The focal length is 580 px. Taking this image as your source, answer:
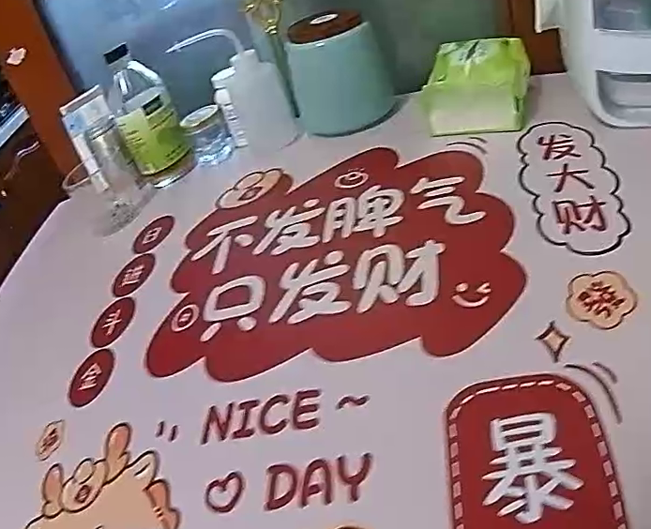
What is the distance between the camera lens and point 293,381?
0.393m

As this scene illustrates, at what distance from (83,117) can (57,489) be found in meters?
0.518

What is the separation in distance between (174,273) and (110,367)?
0.113 m

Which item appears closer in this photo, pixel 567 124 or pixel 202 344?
pixel 202 344

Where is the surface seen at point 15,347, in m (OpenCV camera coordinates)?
(-0.361, 0.066, 0.592)

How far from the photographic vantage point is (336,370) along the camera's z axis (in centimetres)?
38.7

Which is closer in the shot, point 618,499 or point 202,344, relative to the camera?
point 618,499

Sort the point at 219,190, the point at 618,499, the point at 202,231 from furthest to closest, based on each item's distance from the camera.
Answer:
the point at 219,190
the point at 202,231
the point at 618,499

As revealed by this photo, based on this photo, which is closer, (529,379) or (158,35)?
(529,379)

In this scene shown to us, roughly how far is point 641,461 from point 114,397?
39.8 centimetres

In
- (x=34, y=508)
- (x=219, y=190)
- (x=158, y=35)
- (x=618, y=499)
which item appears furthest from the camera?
(x=158, y=35)

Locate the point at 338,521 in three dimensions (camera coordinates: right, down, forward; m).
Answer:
(0.003, 0.142, 0.301)

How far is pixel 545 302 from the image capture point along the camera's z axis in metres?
0.371

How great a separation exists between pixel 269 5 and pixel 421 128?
0.263 meters

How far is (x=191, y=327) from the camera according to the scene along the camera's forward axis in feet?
1.580

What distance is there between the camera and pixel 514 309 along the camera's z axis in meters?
0.376

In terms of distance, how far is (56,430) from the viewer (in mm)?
456

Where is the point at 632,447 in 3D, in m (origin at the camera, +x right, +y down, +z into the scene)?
(0.166, 0.096, 0.269)

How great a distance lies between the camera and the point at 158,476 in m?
0.374

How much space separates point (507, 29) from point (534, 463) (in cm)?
56.1

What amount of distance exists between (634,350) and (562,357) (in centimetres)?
4.7

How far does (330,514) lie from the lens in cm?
30.6

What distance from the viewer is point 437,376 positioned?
0.354 m
